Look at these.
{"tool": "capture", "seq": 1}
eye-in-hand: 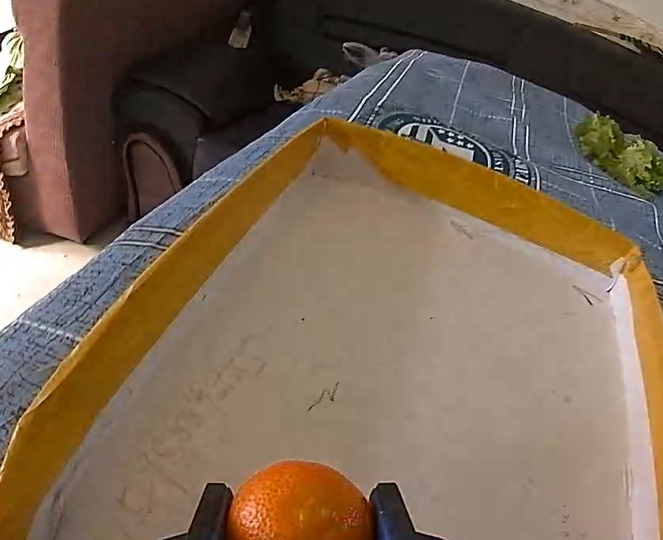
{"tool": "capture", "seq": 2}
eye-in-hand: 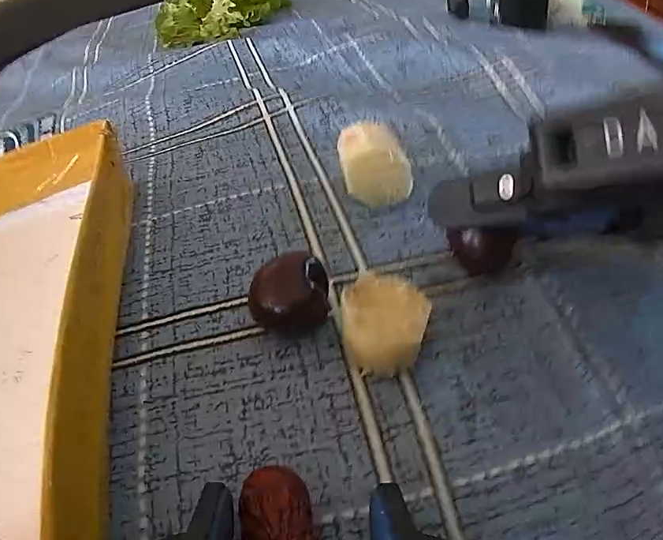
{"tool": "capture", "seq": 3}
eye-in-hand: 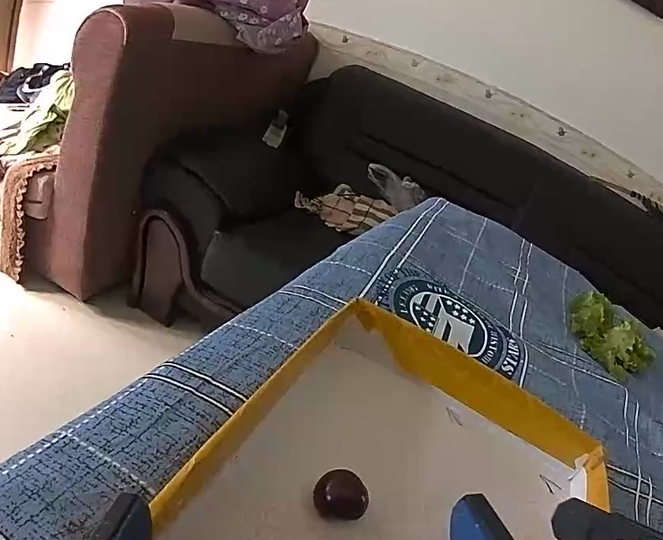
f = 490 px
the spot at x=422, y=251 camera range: 56.4 cm
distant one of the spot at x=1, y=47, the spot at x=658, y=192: the spot at x=1, y=47
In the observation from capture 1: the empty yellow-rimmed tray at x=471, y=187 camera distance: 30.7 cm
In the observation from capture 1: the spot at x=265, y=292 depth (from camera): 22.6 cm
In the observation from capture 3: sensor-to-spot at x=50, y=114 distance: 150.6 cm
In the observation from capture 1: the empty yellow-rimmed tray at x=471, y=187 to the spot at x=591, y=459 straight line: 18.4 cm
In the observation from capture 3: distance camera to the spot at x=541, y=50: 153.4 cm
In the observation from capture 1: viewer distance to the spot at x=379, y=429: 18.3 cm
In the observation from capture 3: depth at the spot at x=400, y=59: 174.3 cm
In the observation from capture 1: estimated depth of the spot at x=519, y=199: 29.9 cm
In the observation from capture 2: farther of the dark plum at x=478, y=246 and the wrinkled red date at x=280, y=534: the dark plum
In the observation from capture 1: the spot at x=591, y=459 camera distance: 18.9 cm
